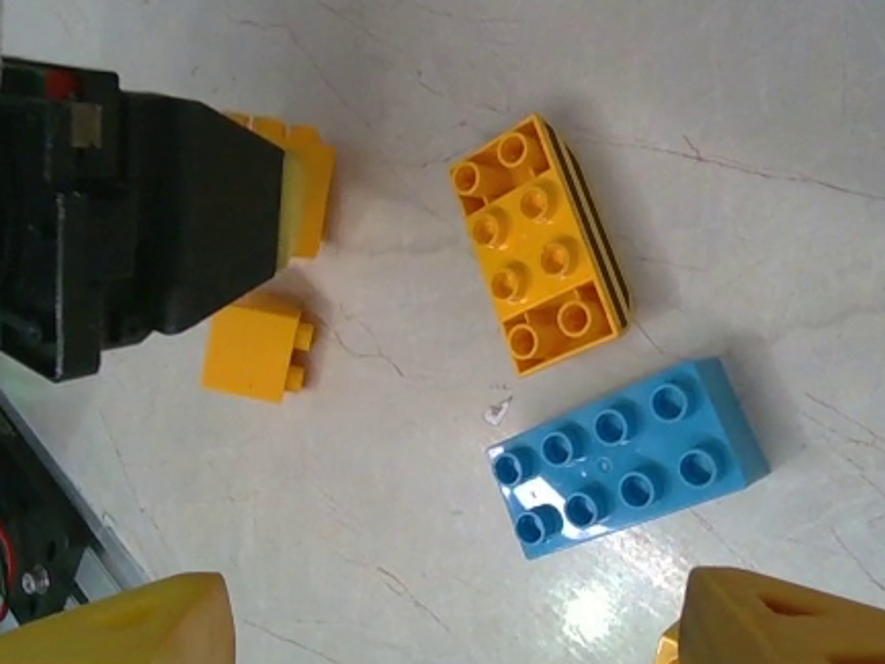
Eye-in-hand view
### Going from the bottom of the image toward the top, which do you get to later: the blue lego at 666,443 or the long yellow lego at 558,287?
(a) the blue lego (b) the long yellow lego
b

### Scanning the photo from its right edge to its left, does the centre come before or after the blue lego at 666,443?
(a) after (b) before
a

